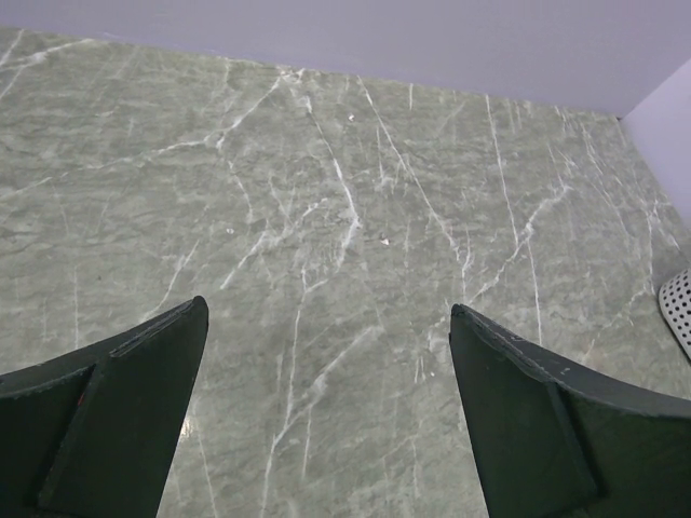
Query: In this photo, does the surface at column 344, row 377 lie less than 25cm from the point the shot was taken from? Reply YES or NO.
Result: NO
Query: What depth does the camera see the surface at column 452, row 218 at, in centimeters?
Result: The surface at column 452, row 218 sits about 55.2cm away.
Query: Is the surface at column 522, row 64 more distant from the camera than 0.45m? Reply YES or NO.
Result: YES
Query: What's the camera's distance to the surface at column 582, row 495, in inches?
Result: Its depth is about 2.7in.
